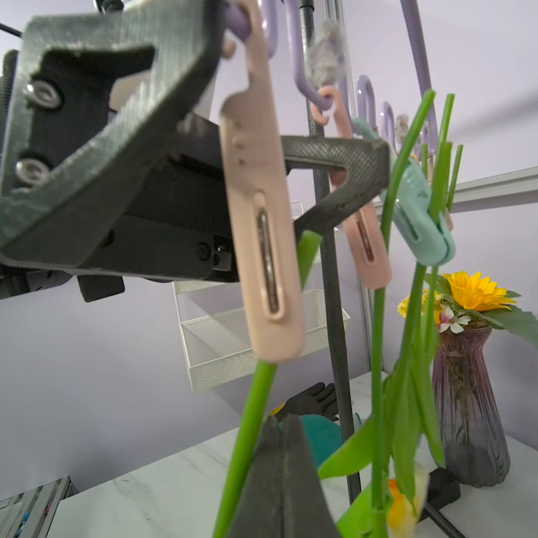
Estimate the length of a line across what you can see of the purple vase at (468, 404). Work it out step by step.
True size ~ 20.2 cm
Opposite edges: (458, 334), (481, 486)
Apparent size = sqrt((481 - 458)**2 + (486 - 334)**2) = 154 px
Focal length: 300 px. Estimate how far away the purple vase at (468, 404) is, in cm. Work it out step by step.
Distance from the camera = focal length * true size / apparent size = 300 * 20.2 / 154 = 39.4 cm
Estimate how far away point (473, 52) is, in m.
0.479
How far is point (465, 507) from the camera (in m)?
0.396
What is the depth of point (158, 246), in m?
0.118
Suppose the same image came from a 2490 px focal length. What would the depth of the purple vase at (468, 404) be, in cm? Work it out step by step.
Distance from the camera = focal length * true size / apparent size = 2490 * 20.2 / 154 = 326.6 cm
